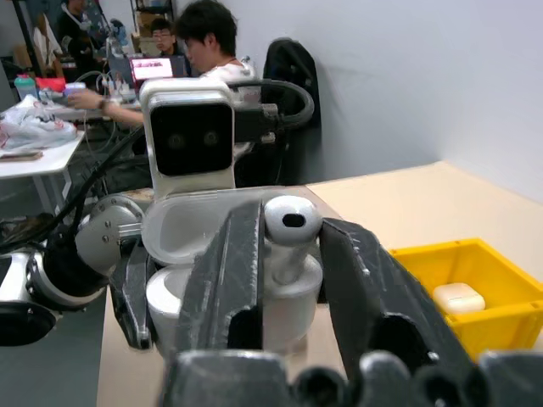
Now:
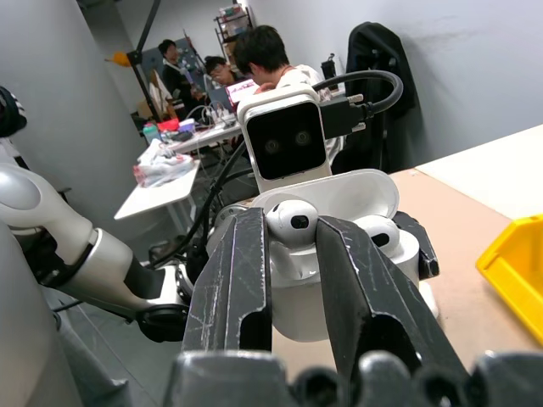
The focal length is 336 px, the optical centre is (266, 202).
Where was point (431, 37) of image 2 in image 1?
[338, 68]
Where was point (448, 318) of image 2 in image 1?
[319, 337]
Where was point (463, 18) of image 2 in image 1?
[367, 59]
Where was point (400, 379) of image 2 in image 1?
on the gripper
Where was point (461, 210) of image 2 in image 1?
hidden
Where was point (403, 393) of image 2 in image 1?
on the gripper
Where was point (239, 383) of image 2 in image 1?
on the gripper
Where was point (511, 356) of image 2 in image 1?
on the gripper
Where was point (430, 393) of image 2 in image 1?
on the gripper
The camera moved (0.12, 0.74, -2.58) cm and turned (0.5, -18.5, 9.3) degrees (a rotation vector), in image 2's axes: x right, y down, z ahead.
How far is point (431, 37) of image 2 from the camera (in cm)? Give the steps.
Same point in image 1: (338, 68)
Lens distortion: small
Corrected for the turn = (338, 68) rotated by (-0.5, 18.5, -9.3) degrees = (437, 35)
Disparity in x = 437 − 431 = 6 px, too small to triangulate
Depth by eye ≈ 106.1 cm
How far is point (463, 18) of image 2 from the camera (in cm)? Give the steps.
Same point in image 1: (367, 59)
Lens distortion: small
Corrected for the turn = (367, 59) rotated by (-0.5, 18.5, -9.3) degrees = (471, 14)
Disparity in x = 471 − 463 = 8 px, too small to triangulate
Depth by eye ≈ 92.3 cm
